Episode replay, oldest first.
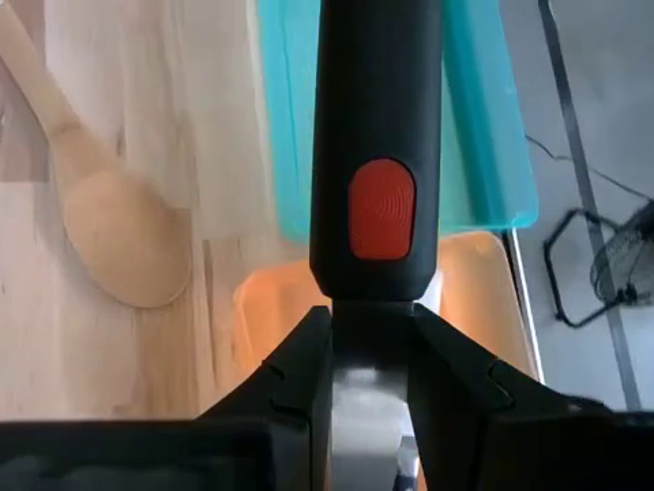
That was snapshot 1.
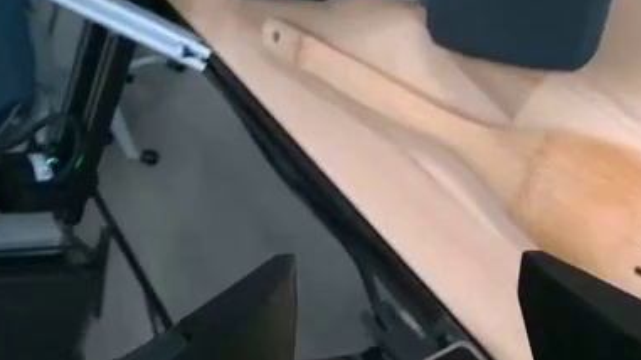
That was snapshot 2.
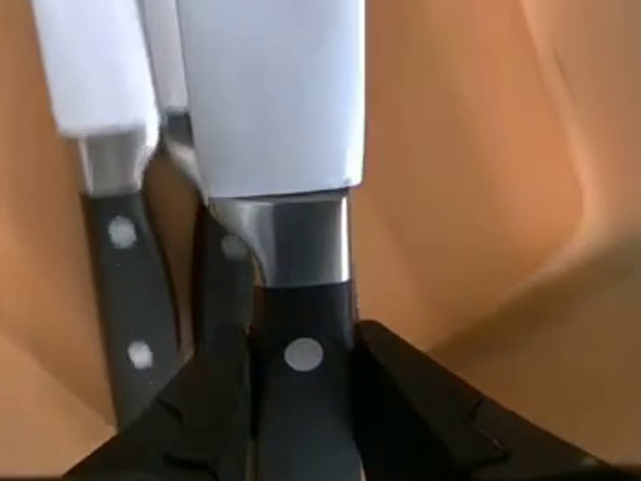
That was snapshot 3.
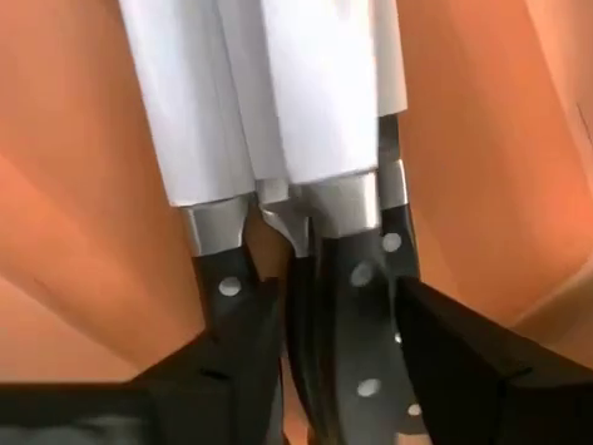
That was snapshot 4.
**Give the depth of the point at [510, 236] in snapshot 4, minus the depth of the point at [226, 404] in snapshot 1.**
8.8 cm

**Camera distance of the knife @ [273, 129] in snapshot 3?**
8.4 cm

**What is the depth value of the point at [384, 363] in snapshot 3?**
8.7 cm

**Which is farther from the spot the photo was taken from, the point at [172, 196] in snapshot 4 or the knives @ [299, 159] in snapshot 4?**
the point at [172, 196] in snapshot 4

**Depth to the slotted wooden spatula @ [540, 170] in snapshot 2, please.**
24.5 cm

